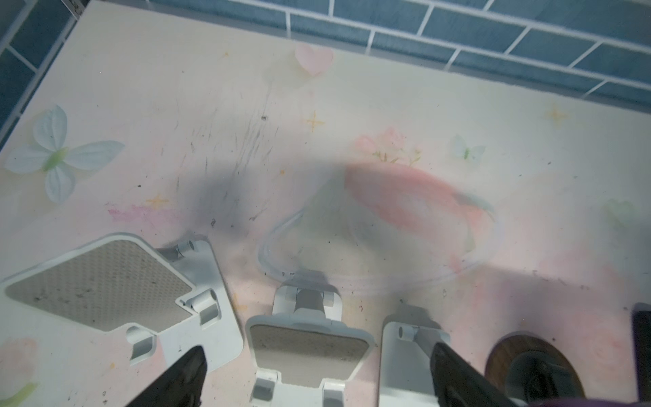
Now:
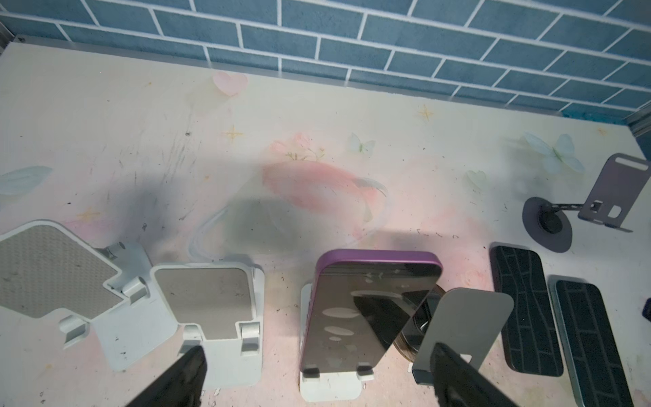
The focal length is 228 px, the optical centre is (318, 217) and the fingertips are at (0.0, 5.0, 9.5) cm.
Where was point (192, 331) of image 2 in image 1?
[268, 373]
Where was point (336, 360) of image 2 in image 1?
out of view
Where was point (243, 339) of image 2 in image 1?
[325, 391]
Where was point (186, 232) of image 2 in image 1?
[256, 235]
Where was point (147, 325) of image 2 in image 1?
[212, 342]
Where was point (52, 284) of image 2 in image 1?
[125, 301]
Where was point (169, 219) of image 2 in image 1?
[238, 217]
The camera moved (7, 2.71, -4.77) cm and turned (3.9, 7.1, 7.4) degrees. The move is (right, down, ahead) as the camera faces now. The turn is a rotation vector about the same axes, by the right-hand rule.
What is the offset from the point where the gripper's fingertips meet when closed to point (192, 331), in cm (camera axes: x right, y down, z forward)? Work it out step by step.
Same point in image 1: (268, 373)
Lens distortion: small
With the camera's turn undone = (268, 373) rotated by (-3.9, -7.1, -7.4) degrees = (258, 410)
Disparity in y = 410 - 331 = 79 px
Pixels from centre = 410 - 217 = 193 px
Depth = (focal length * move down - pixels from centre * move ahead) / disparity = (228 * 2.71 - 193 * (-4.77)) / 79 = (617.88 - (-920.61)) / 79 = 1538.49 / 79 = 19.5 cm
Right of the camera ~ -10.8 cm
Down from the camera ~ 9.0 cm
From the fingertips = (right, down, depth) - fingertips = (-10.8, 9.0, 19.5) - (0.0, 5.0, 9.5) = (-10.8, 4.0, 10.0) cm
If I closed now, would that point be between the fingertips? no
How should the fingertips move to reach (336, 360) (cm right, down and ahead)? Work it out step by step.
Same point in image 1: out of view, so can't triangulate
Depth ~ 18.7 cm
Right of the camera ~ 1.5 cm
Down from the camera ~ 10.9 cm
From the fingertips = (right, down, depth) - fingertips = (1.5, 10.9, 18.7) - (0.0, 5.0, 9.5) = (1.5, 5.9, 9.2) cm
If I closed now, would that point be between the fingertips? no
